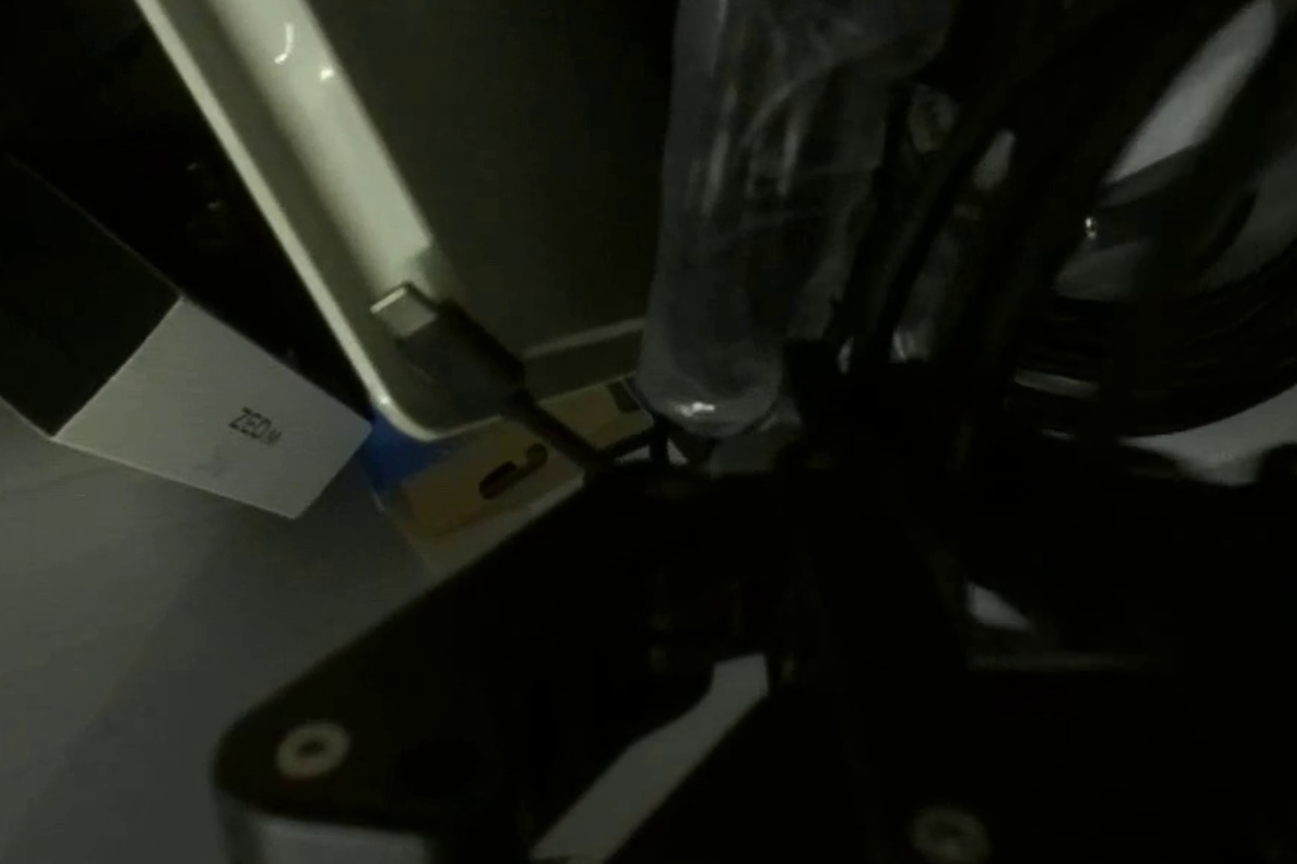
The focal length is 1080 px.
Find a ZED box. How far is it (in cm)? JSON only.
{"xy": [213, 412], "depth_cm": 30.3}
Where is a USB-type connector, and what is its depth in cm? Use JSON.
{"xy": [457, 353], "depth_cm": 16.7}
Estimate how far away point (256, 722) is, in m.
0.08
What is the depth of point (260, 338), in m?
0.32
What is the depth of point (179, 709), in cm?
38.9
